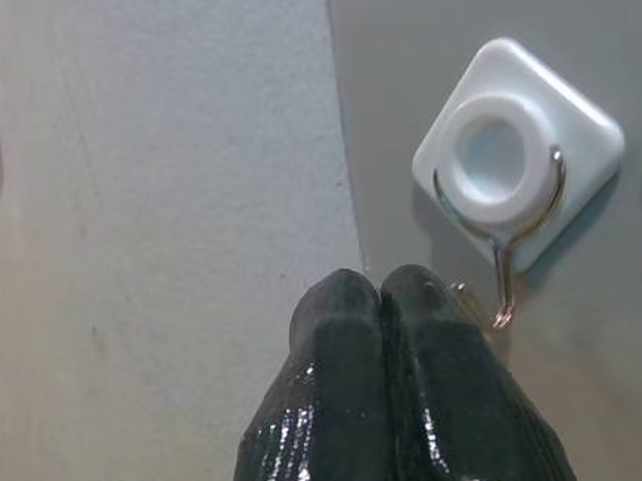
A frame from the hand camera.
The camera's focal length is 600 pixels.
> The point at <413, 385>: less than 15 centimeters from camera? Write 1 for yes and 0 for no.
1
> Is the distance from the camera to the point at <374, 139> greater than the distance to the point at <537, 344>? Write 1 for yes and 0 for no.
1
> The point at <576, 33> vs the point at <350, 225>: is the first one farther from the camera? Write 1 for yes and 0 for no.
0
> Please report the distance between the lens and the point at <290, 21>. Report lengths in centimeters. No need to be exact.
19 centimeters
> I'd like the distance from the camera to the point at <304, 195>. Report lengths in centimeters. No need to be exact.
19 centimeters
